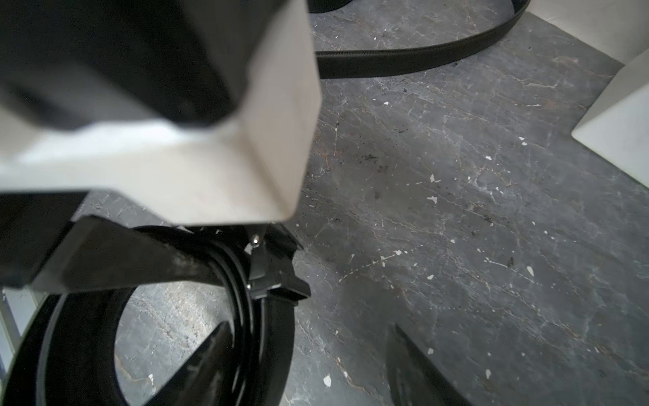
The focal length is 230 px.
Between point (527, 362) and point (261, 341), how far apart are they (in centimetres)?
25.2

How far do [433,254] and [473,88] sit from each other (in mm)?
226

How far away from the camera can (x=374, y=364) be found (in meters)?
0.203

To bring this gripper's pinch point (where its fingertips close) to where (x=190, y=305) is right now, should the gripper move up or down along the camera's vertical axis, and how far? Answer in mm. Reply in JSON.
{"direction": "down", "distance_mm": 41}

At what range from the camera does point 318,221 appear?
0.808 ft

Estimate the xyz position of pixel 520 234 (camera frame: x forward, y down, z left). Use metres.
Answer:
(0.241, 0.031, -0.219)

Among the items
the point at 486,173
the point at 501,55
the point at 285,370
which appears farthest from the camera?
the point at 501,55

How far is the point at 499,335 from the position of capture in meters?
0.211

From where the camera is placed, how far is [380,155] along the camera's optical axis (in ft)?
0.894

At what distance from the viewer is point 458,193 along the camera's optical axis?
0.257m

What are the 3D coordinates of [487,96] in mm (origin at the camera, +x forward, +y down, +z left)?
(302, -132, -231)

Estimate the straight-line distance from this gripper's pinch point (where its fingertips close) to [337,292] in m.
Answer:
0.133

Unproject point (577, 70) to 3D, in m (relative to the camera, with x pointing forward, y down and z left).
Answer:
(0.319, -0.174, -0.370)

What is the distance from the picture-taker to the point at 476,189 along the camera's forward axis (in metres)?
0.258

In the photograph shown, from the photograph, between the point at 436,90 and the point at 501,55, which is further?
the point at 501,55

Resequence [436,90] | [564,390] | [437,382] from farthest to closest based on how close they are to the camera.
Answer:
[436,90] → [564,390] → [437,382]

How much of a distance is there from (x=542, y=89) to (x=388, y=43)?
216 mm

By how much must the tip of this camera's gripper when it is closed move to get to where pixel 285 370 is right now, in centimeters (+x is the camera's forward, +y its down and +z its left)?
(0.8, 2.1, 1.4)

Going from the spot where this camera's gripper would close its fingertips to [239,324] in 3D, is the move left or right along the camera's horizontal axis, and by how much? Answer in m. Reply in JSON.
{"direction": "left", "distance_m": 0.033}

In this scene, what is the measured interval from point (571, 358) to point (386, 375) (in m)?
0.168

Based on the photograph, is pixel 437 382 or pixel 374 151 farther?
pixel 374 151

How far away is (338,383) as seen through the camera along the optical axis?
0.653 ft

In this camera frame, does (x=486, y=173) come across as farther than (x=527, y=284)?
Yes

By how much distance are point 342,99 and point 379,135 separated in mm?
68

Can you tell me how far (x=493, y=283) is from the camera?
225 mm

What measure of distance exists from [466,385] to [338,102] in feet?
1.006

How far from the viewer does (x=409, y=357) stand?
0.075 meters
